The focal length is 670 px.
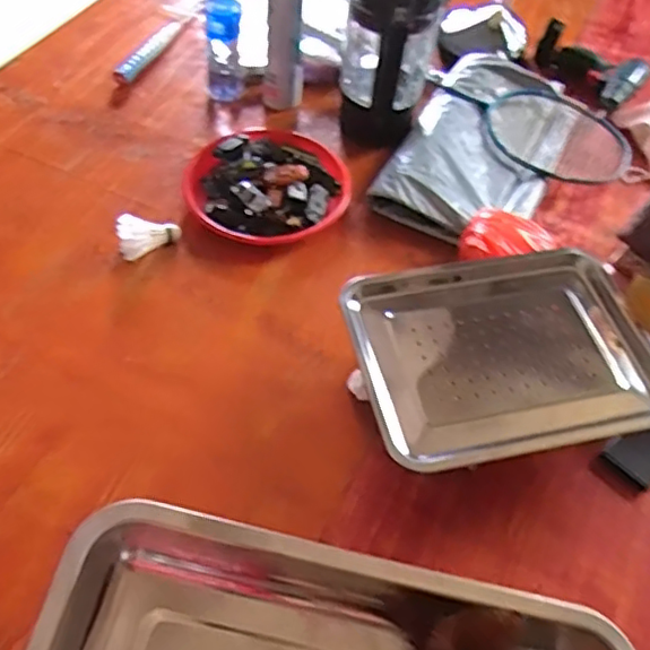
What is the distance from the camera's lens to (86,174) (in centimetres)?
107.7

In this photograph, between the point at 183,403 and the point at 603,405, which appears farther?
the point at 183,403

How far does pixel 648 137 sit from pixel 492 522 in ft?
2.537

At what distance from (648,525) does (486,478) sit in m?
0.188

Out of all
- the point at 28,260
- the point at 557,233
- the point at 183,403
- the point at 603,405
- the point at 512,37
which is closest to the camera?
the point at 603,405

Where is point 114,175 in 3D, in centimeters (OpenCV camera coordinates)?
(-34.1, -24.2, 107.6)

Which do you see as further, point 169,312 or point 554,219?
point 554,219

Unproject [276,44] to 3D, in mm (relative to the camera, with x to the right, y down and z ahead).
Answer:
(-82, -471, 1122)

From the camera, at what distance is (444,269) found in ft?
2.843

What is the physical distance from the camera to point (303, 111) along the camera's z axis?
120.2cm

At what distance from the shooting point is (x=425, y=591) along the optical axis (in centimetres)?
41.2

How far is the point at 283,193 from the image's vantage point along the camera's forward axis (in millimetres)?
1025

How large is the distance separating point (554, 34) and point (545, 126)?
0.227 metres

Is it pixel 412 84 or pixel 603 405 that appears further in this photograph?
pixel 412 84

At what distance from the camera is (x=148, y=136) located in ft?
3.714

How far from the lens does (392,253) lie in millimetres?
1009

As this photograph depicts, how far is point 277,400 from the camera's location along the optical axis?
2.797 feet

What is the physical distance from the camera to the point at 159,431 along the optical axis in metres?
0.813

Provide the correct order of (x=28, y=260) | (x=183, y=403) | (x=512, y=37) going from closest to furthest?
(x=183, y=403)
(x=28, y=260)
(x=512, y=37)

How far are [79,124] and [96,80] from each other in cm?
15.0

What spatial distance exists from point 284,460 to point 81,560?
0.420 metres

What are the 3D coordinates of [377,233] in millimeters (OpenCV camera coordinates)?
(80, -141, 1035)

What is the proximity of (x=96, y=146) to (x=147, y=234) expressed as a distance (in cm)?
25.8
